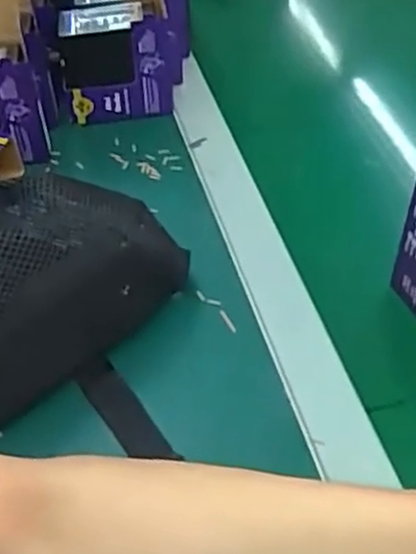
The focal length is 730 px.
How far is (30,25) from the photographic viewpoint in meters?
0.631

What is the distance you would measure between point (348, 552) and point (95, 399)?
0.196 metres

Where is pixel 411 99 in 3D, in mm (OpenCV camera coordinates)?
(475, -414, 1685)

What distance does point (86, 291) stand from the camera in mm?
475

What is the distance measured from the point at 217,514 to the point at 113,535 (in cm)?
5.1

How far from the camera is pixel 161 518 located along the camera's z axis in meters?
0.363

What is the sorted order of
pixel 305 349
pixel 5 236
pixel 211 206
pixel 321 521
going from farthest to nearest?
pixel 211 206, pixel 305 349, pixel 5 236, pixel 321 521

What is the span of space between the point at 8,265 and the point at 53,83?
29.3 cm

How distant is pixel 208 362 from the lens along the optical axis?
498mm

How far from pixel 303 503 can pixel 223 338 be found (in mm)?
163

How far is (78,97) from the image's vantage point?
2.180 feet

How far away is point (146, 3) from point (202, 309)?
300 millimetres

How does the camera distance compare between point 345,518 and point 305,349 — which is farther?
point 305,349

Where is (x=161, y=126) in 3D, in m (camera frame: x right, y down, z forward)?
(-0.044, -0.142, 0.678)

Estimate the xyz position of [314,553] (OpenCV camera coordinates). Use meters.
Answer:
(0.050, 0.131, 0.357)

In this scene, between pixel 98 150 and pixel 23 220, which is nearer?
pixel 23 220

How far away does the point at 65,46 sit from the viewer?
0.637 metres

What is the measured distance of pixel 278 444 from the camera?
0.464 meters

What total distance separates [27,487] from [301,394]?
0.191m

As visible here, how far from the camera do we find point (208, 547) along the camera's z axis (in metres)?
0.357

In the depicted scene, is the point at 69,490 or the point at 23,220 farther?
the point at 23,220

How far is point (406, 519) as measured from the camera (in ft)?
1.178

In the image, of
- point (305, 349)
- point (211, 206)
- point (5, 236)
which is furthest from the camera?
point (211, 206)
